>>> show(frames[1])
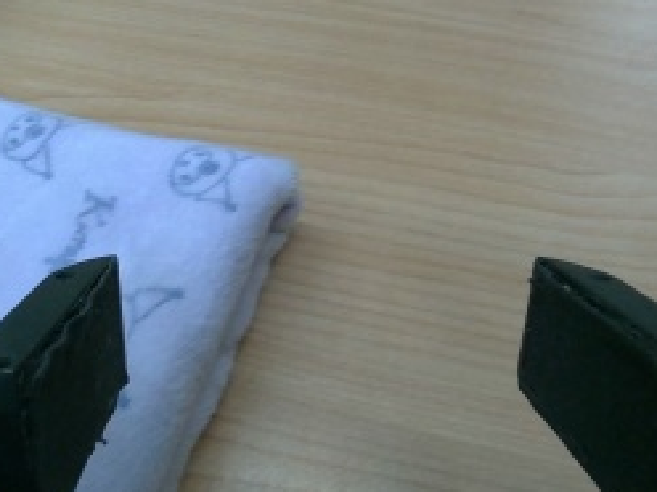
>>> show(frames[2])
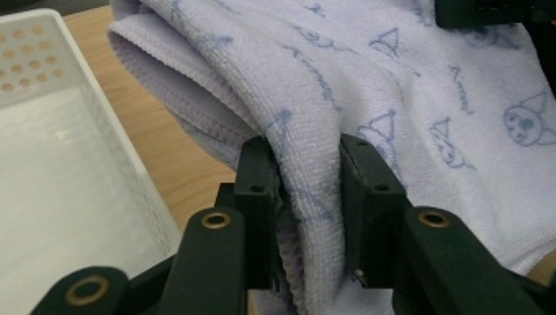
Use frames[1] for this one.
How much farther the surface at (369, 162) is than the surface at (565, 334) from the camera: 11 cm.
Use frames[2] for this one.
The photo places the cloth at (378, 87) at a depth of 13 cm.
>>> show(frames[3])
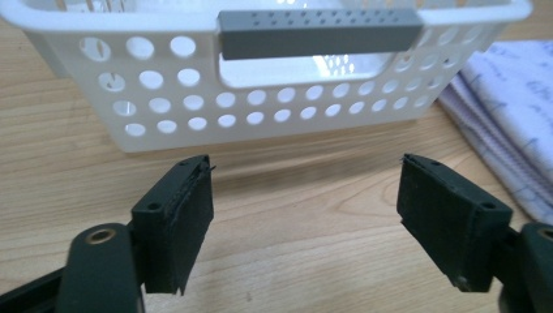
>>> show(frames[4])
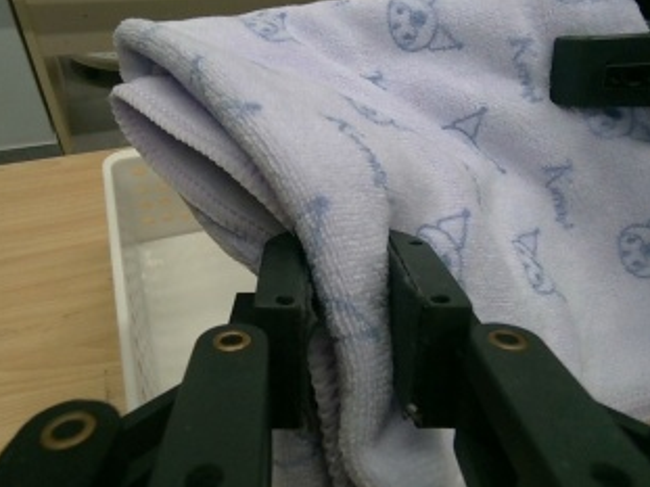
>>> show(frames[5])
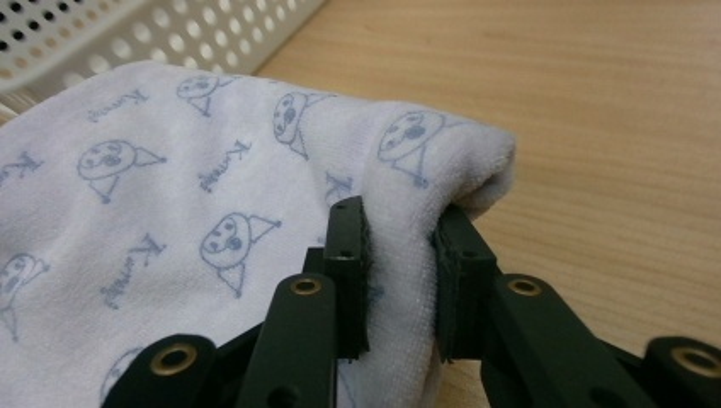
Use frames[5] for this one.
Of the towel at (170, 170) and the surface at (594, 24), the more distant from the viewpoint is the surface at (594, 24).
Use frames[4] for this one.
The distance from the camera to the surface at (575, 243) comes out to 17 cm.
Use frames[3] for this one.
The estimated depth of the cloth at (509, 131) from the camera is 16 cm.
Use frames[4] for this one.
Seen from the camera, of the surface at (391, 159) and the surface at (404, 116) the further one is the surface at (404, 116).
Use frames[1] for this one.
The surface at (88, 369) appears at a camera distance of 8 cm.
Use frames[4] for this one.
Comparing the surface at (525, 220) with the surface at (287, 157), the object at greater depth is the surface at (525, 220).
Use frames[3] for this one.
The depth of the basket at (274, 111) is 15 cm.
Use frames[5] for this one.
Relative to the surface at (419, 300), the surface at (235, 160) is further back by 4 cm.
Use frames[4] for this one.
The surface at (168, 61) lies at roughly 11 cm from the camera.
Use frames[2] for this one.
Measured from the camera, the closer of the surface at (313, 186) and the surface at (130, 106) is the surface at (313, 186).
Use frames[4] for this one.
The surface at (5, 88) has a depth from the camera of 113 cm.
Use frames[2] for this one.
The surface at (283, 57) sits 11 cm from the camera.
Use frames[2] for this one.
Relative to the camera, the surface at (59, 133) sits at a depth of 32 cm.
